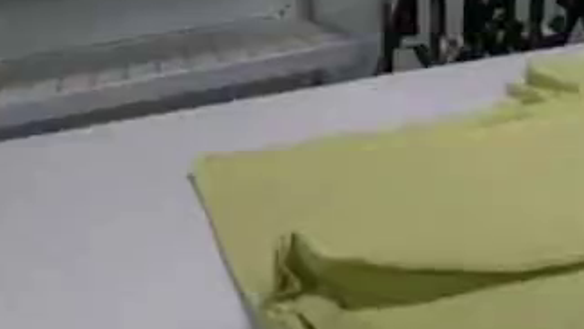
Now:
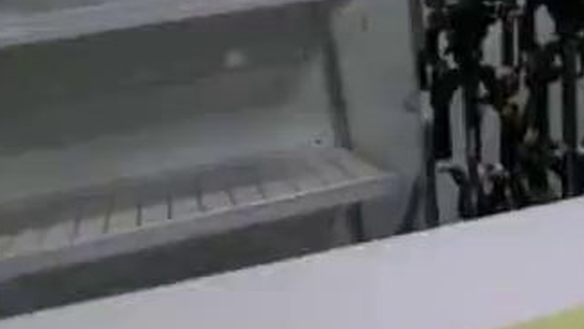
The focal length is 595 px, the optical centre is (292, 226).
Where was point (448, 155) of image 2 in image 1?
[414, 32]
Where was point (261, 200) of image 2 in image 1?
[218, 63]
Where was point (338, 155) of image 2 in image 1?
[301, 28]
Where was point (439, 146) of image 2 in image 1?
[404, 21]
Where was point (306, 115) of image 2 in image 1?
out of view
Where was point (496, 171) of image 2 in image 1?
[458, 46]
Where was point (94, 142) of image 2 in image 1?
[48, 5]
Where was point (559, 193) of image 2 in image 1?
hidden
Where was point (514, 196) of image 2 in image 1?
hidden
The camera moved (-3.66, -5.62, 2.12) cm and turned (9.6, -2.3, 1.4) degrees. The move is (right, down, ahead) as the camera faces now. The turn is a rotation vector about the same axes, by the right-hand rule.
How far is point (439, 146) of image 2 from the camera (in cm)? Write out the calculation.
Same point in image 1: (404, 21)
Lens distortion: small
Corrected for the turn = (404, 21) rotated by (-9.6, 2.3, -1.4) degrees = (420, 123)
Disparity in y = 123 - 146 = -23 px
Pixels from centre = 123 - 226 = -103 px
Depth = (focal length × move down - pixels from centre × move ahead) / disparity = (595 × (-5.62) - (-103) × 2.12) / (-23) = (-3343.9 - (-218.36)) / (-23) = -3125.54 / (-23) = 135.9 cm
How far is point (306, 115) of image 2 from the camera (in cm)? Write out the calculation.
Same point in image 1: out of view, so can't triangulate
Depth by eye ≈ 141.3 cm
